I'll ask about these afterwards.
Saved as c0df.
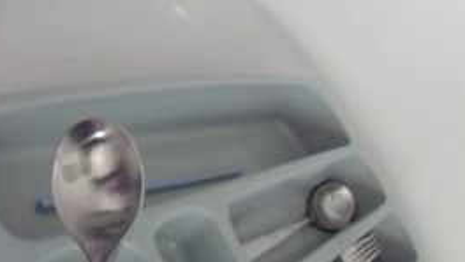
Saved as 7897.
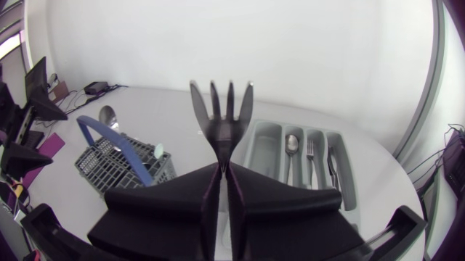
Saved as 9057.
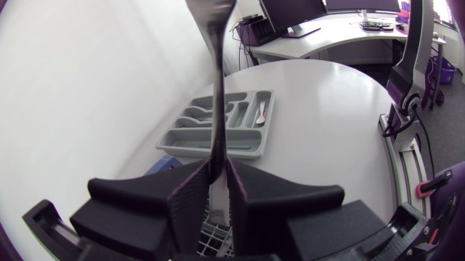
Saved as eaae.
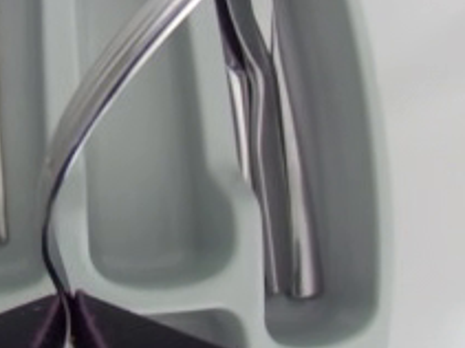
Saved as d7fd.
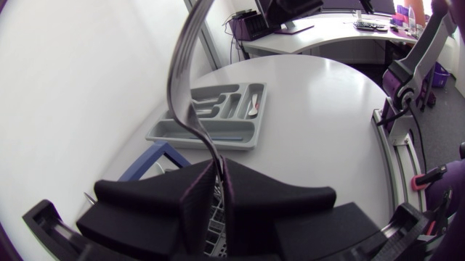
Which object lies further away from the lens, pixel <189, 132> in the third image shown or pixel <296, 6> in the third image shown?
Comparing pixel <296, 6> in the third image shown and pixel <189, 132> in the third image shown, the more distant object is pixel <296, 6> in the third image shown.

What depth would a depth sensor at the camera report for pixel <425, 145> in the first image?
The estimated depth of pixel <425, 145> in the first image from the camera is 57.0 cm.

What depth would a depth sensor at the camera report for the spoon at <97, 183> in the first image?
Seen from the camera, the spoon at <97, 183> in the first image lies at a depth of 10.1 cm.

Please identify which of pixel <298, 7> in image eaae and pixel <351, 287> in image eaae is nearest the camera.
For pixel <298, 7> in image eaae versus pixel <351, 287> in image eaae, closer to the camera is pixel <351, 287> in image eaae.

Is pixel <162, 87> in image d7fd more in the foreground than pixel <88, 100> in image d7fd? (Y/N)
N

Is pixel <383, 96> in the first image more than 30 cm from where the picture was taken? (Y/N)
Y

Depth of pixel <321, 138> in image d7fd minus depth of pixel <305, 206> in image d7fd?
Seen from the camera, pixel <321, 138> in image d7fd lies further off than pixel <305, 206> in image d7fd by about 30.1 cm.

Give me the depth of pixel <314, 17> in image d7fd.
The picture puts pixel <314, 17> in image d7fd at a depth of 148.0 cm.

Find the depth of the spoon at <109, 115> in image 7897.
The spoon at <109, 115> in image 7897 is at a depth of 24.9 cm.

